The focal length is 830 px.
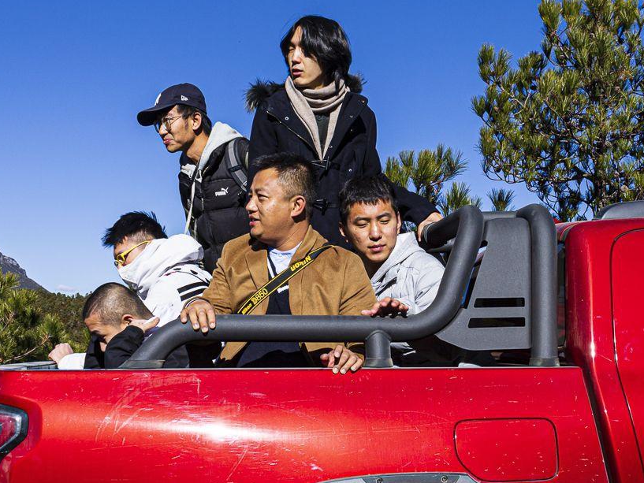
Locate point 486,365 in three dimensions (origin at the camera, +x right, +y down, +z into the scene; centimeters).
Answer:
(54, 41, 268)

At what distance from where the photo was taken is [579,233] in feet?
8.56

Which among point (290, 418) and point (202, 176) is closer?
point (290, 418)

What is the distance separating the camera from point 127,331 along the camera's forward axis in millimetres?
3331

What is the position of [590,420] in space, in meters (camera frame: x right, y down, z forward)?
(0.77, 0.51, 2.32)

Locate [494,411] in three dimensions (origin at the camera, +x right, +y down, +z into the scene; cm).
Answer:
(48, 48, 229)

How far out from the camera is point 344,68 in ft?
13.9

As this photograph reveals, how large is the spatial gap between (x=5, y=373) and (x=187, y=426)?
0.55 metres

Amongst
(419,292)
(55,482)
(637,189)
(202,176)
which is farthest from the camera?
(637,189)

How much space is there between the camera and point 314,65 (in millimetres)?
4191

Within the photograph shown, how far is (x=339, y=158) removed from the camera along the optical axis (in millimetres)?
4318

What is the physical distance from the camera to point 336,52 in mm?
4182

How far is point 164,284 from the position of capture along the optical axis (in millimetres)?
3761

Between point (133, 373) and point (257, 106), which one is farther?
point (257, 106)

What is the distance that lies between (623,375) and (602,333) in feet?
0.46

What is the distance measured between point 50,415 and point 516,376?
4.28 feet

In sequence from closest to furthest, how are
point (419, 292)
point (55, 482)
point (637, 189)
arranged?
point (55, 482) → point (419, 292) → point (637, 189)

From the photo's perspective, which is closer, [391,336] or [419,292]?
[391,336]

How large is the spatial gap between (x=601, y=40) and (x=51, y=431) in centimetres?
782

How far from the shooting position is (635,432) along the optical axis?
231cm

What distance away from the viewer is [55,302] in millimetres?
16074

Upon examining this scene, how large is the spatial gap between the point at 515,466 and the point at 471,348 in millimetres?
501

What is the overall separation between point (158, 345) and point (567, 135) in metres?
7.07
